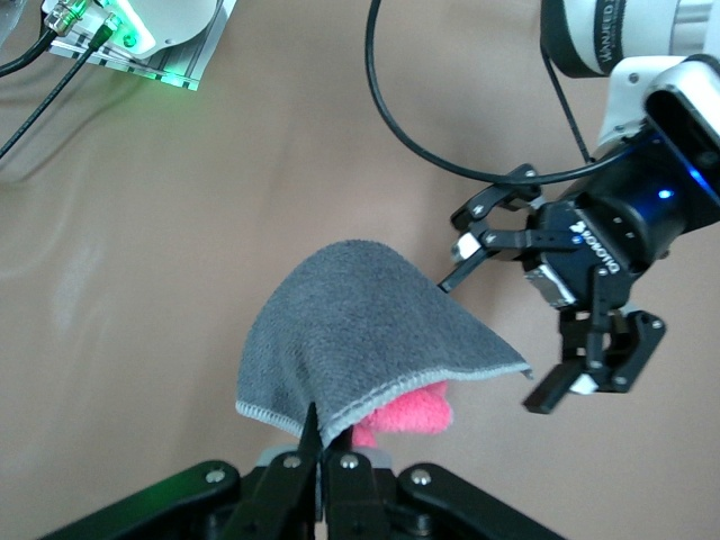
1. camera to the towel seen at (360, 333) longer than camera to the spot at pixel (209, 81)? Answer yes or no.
No.
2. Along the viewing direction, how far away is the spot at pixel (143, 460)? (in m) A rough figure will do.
Roughly 0.47 m.
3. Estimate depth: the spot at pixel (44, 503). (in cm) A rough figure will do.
Roughly 46 cm.
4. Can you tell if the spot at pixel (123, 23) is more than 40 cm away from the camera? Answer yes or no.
Yes.
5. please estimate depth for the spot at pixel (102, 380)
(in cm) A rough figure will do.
Roughly 49 cm.
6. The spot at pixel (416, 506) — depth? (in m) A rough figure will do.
Roughly 0.10 m.
